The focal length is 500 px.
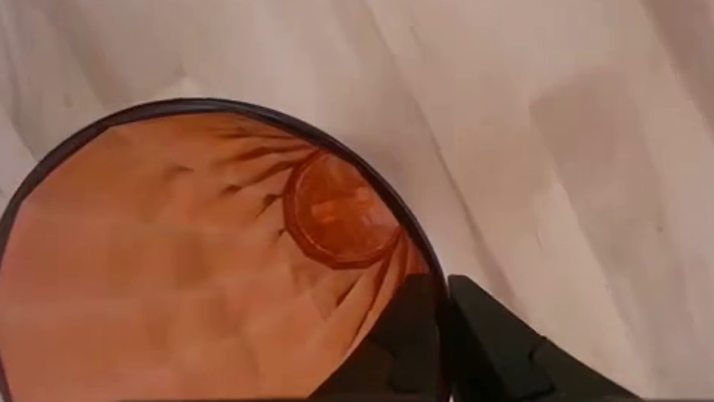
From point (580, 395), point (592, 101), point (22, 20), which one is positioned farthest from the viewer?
point (22, 20)

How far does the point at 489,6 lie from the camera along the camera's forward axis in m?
0.228

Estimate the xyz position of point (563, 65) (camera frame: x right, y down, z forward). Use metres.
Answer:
(0.097, -0.063, 0.228)

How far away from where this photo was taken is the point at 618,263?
24.1 centimetres

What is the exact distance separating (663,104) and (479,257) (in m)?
0.114

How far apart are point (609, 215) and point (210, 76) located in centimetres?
20.5

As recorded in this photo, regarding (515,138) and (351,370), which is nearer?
(351,370)

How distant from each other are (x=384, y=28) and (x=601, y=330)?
18.6 centimetres

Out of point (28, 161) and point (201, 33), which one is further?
point (28, 161)

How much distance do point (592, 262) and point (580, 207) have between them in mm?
29

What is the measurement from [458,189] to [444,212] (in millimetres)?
13

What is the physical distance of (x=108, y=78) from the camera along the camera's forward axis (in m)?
0.255

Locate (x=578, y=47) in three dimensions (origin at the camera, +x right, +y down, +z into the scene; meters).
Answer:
(0.103, -0.071, 0.226)

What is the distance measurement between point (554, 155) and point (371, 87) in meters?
0.093

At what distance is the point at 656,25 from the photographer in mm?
220

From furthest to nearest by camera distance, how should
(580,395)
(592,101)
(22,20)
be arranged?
(22,20) > (592,101) > (580,395)

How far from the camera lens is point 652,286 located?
24.1cm

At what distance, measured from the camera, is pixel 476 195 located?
24.3 centimetres

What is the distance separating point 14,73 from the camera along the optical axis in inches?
10.26

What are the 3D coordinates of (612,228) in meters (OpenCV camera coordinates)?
(0.127, 0.013, 0.239)

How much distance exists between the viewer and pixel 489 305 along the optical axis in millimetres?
87

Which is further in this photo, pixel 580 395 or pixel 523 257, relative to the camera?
pixel 523 257

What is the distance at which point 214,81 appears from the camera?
0.249 metres
